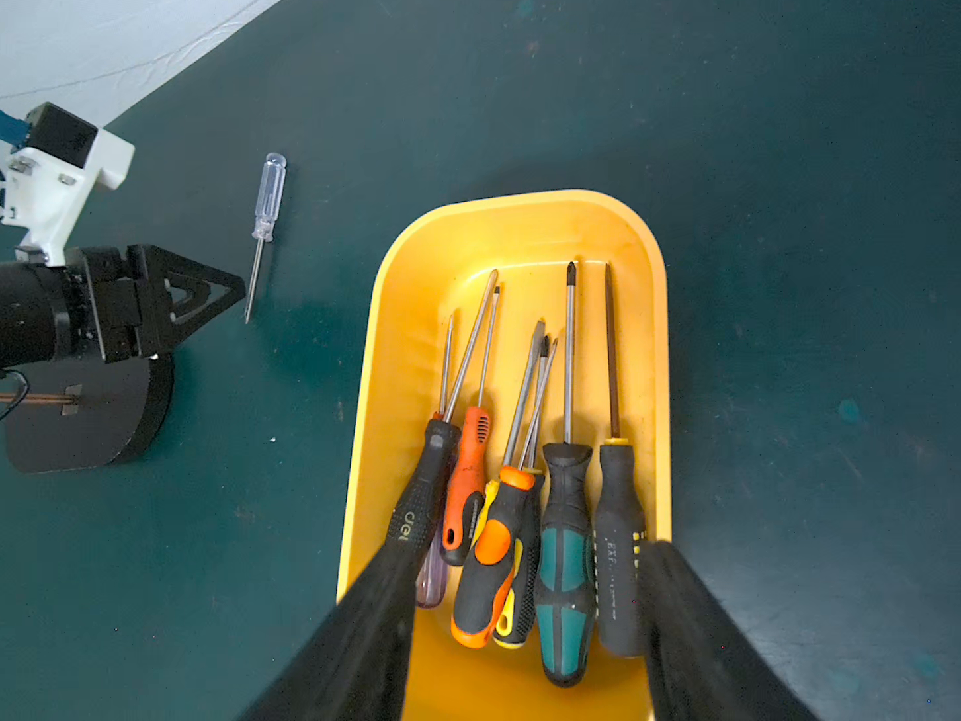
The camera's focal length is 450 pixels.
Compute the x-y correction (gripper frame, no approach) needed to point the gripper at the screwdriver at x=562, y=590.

2.4 cm right, then 12.8 cm down

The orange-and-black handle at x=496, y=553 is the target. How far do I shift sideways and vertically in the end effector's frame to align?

1.0 cm left, then 11.7 cm down

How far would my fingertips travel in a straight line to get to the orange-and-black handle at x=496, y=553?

15.1 cm

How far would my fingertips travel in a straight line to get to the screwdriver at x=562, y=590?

15.5 cm

